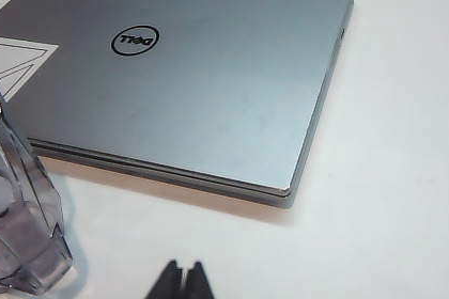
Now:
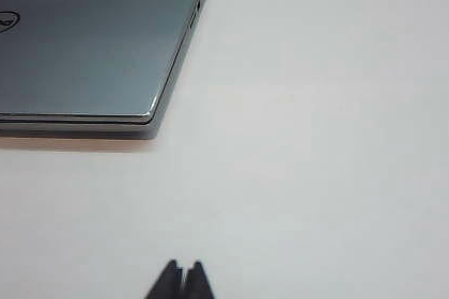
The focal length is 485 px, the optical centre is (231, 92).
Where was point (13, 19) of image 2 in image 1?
[153, 38]
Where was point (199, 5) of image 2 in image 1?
[343, 33]
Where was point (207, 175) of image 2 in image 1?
[349, 272]
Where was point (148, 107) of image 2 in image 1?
[287, 178]
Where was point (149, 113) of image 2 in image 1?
[288, 186]
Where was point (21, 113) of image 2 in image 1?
[161, 163]
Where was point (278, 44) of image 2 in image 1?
[435, 97]
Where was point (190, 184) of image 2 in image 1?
[330, 280]
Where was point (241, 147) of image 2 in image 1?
[388, 241]
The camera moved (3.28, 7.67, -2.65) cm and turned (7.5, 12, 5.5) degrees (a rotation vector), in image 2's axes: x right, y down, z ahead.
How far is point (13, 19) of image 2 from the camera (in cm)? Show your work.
Match in image 1: (153, 38)
Lens distortion: small
With the camera's turn undone = (153, 38) rotated by (-7.5, -12, -5.5) degrees = (42, 114)
Shift in y = 114 - 19 = 95 px
Pixels from centre = 114 - 92 = 22 px
Depth = (focal length · move down - pixels from centre · move ahead) / shift = (485 · 7.67 - 22 · (-2.65)) / 95 = (3719.95 - (-58.3)) / 95 = 3778.25 / 95 = 39.8 cm
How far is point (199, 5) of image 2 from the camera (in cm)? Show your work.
Match in image 1: (343, 33)
Lens distortion: small
With the camera's turn undone = (343, 33) rotated by (-7.5, -12, -5.5) degrees = (236, 92)
Shift in y = 92 - 5 = 87 px
Pixels from centre = 92 - 92 = 0 px
Depth = (focal length · move down - pixels from centre · move ahead) / shift = (485 · 7.67 - 0 · (-2.65)) / 87 = (3719.95 - 0) / 87 = 3719.95 / 87 = 42.8 cm
